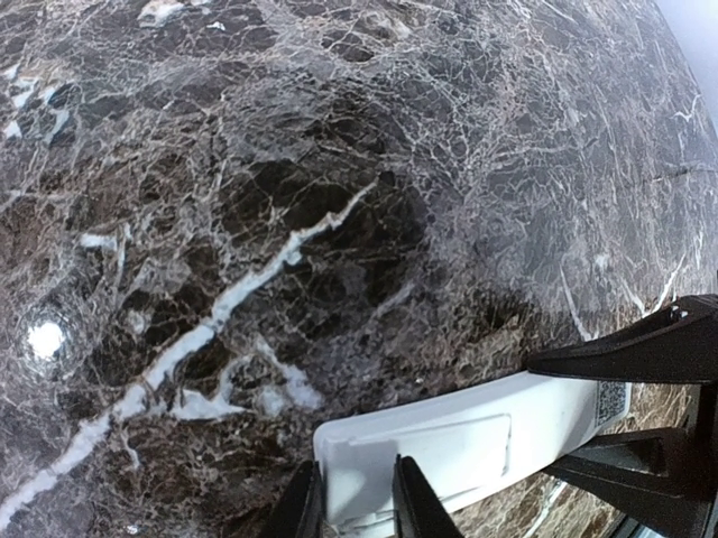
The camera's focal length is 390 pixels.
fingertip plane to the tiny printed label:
3.9 cm
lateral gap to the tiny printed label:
11.3 cm to the right
